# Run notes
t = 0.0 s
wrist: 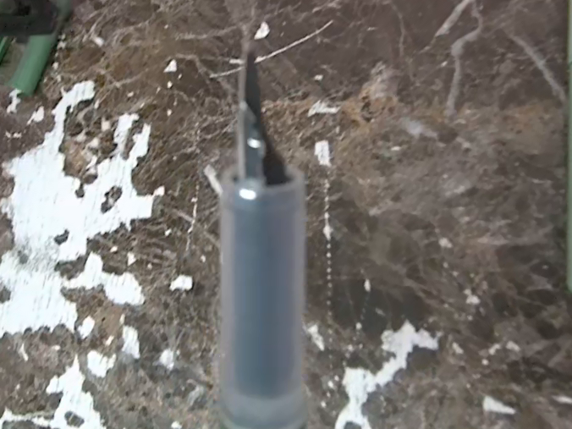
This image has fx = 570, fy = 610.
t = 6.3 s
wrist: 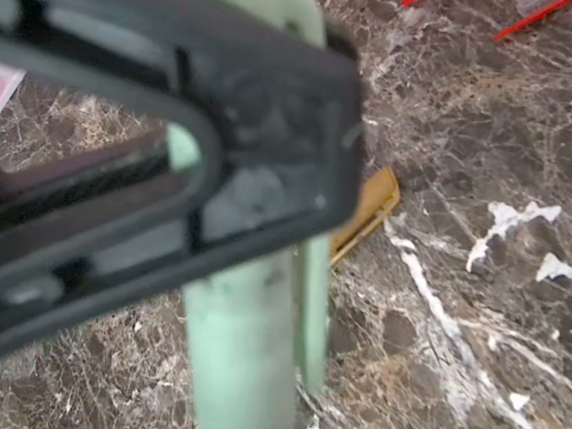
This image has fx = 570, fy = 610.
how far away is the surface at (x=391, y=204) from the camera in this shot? approximately 27.1 cm
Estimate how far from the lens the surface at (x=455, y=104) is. approximately 27.1 cm
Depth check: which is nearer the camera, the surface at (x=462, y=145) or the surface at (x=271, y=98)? the surface at (x=271, y=98)
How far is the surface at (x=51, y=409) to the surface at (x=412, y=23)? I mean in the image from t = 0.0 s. approximately 23.8 cm
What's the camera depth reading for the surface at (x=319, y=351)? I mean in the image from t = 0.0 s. approximately 24.3 cm
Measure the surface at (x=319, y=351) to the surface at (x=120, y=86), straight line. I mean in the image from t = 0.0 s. approximately 16.3 cm
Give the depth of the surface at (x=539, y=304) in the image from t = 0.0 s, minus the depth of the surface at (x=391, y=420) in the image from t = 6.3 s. -3.9 cm
